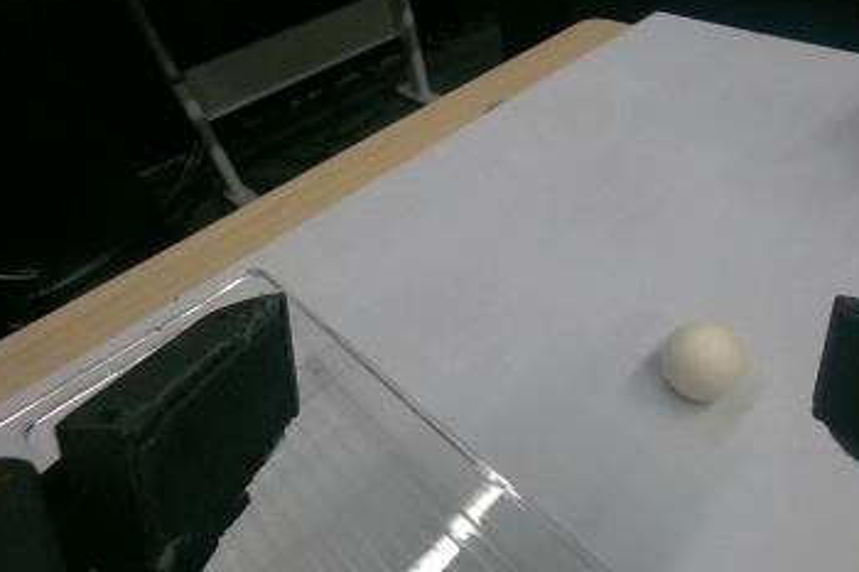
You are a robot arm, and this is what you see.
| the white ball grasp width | 38 mm. |
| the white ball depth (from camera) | 259 mm. |
